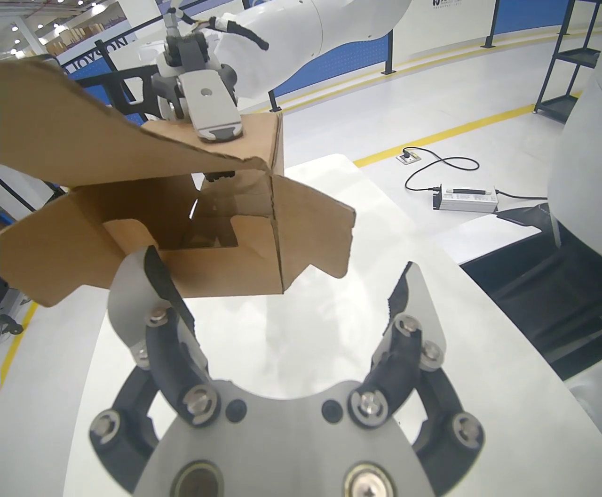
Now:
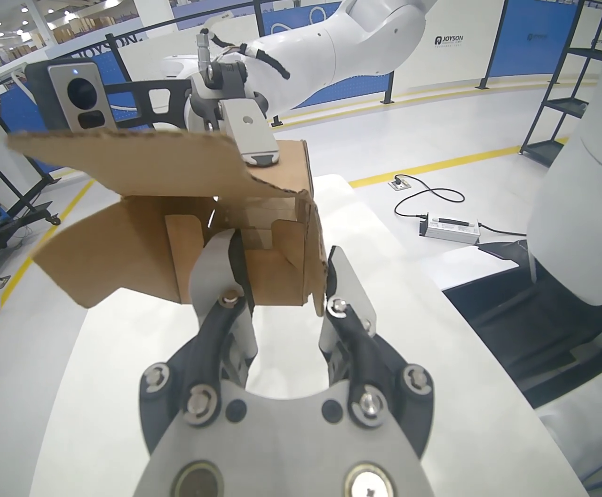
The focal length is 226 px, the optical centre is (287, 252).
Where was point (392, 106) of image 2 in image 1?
[393, 76]
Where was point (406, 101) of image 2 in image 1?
[408, 69]
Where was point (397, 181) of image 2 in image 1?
[405, 155]
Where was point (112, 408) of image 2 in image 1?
hidden
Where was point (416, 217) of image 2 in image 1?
[428, 190]
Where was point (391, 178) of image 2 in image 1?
[399, 152]
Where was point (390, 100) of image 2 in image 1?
[392, 70]
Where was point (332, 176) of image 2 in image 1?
[334, 156]
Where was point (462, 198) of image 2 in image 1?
[476, 166]
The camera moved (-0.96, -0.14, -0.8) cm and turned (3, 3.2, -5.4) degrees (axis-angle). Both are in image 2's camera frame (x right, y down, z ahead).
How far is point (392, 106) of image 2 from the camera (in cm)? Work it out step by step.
In image 1: (393, 76)
Lens distortion: too large to triangulate
Depth by eye ~ 273.2 cm
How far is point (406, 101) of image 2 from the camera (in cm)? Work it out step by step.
In image 1: (408, 69)
Lens distortion: too large to triangulate
Depth by eye ~ 277.0 cm
